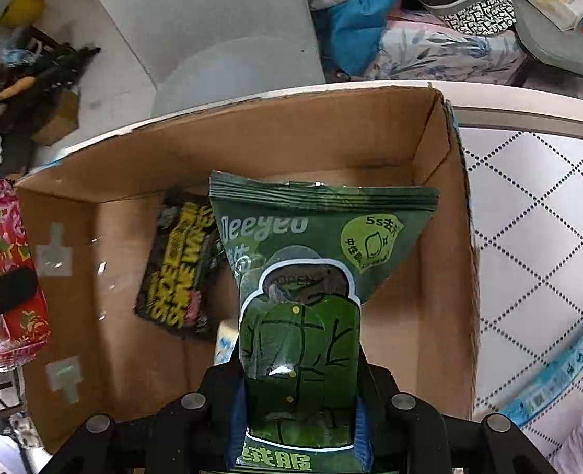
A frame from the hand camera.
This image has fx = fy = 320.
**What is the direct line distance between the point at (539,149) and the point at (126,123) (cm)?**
approximately 143.3 centimeters

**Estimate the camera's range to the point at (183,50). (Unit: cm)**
approximately 60.6 centimeters

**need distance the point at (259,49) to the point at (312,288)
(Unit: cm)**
approximately 66.1 centimeters

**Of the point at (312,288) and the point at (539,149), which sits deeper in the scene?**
the point at (539,149)

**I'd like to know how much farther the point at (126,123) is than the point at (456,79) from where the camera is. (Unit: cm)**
approximately 45.3 centimeters

